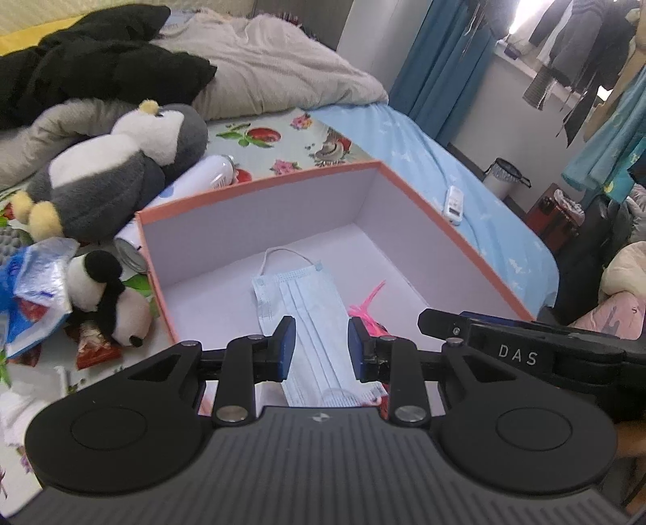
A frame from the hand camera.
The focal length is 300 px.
Which of the surface at [219, 92] or the surface at [139, 357] is the shorter distance from the camera?
(a) the surface at [139, 357] (b) the surface at [219, 92]
(a) the surface at [139, 357]

Which of the surface at [454, 17] or the surface at [134, 227] is the shorter distance from the camera?
(a) the surface at [134, 227] (b) the surface at [454, 17]
(a) the surface at [134, 227]

Which of the surface at [425, 20] or the surface at [280, 156] is the shorter distance from the camera?
(a) the surface at [425, 20] (b) the surface at [280, 156]
(b) the surface at [280, 156]

Range to the surface at [521, 82]?
(a) 15 inches (b) 30 inches (c) 60 inches
(c) 60 inches

What's the distance between the surface at [454, 17] and the surface at [219, 92]?
(a) 133 inches (b) 83 inches
(b) 83 inches

